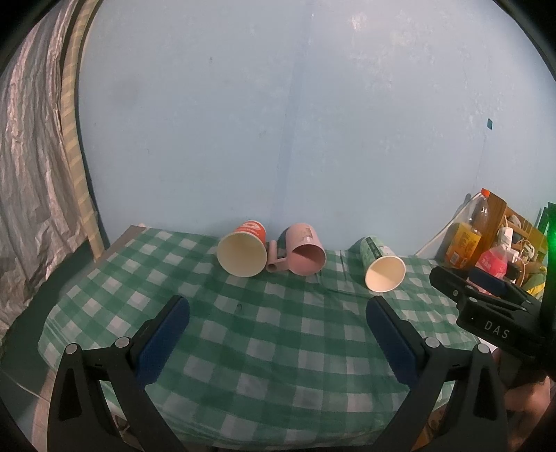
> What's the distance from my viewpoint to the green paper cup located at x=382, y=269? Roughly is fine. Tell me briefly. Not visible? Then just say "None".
Close to 43 centimeters.
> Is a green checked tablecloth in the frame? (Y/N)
Y.
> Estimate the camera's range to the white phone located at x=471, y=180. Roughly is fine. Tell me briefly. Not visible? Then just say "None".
None
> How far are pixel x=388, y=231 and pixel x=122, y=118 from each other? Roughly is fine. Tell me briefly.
My estimate is 70 centimeters.
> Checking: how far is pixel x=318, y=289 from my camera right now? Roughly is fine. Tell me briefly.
Depth: 38 centimeters.
